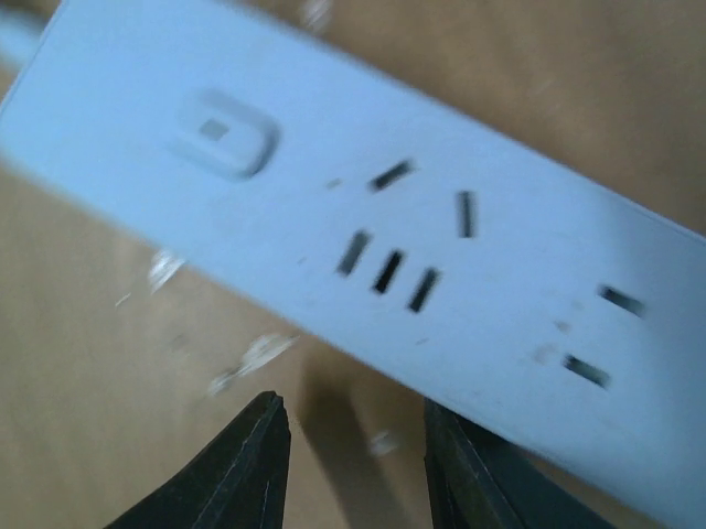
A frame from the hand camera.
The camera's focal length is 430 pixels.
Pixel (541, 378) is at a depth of 6cm.
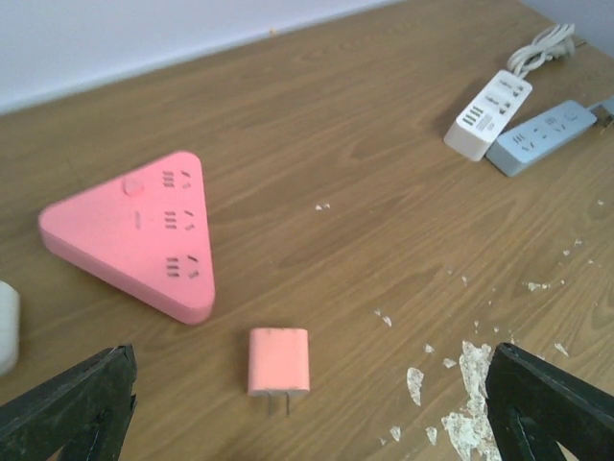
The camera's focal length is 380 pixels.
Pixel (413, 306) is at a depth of 32cm.
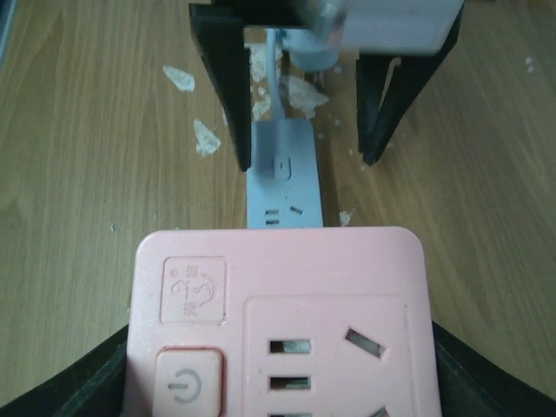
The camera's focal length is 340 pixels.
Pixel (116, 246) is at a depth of 22cm.
